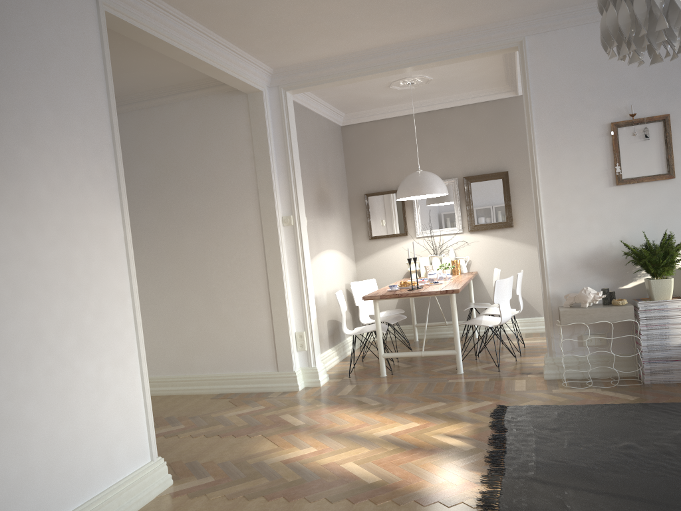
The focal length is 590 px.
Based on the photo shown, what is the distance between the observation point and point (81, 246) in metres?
2.84

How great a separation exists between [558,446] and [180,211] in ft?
12.3

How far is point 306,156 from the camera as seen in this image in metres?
5.95

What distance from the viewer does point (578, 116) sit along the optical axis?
447 centimetres

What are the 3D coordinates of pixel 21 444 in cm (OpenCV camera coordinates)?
(-131, 73, 241)

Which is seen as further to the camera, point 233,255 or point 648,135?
point 233,255

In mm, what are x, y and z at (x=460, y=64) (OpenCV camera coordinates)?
(1129, -1880, 5547)

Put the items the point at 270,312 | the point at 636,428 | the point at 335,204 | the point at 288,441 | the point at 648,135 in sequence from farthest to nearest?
the point at 335,204 > the point at 270,312 > the point at 648,135 > the point at 288,441 > the point at 636,428

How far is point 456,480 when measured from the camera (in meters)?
2.92

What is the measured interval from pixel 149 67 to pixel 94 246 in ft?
7.60

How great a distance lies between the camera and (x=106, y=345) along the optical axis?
2.94 metres

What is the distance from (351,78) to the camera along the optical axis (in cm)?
499

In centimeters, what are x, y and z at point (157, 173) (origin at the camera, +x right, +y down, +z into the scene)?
(-169, -85, 545)

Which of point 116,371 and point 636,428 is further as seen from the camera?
point 636,428

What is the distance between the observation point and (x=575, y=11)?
4.37 m

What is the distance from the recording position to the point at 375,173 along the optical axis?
714cm

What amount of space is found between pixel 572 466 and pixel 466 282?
9.11 feet

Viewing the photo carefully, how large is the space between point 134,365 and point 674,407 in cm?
322

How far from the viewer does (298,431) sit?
13.1ft

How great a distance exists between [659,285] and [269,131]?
3.29 m

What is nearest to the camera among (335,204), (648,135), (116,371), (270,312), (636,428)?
(116,371)

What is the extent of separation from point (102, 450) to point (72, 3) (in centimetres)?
221

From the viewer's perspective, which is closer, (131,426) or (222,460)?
(131,426)
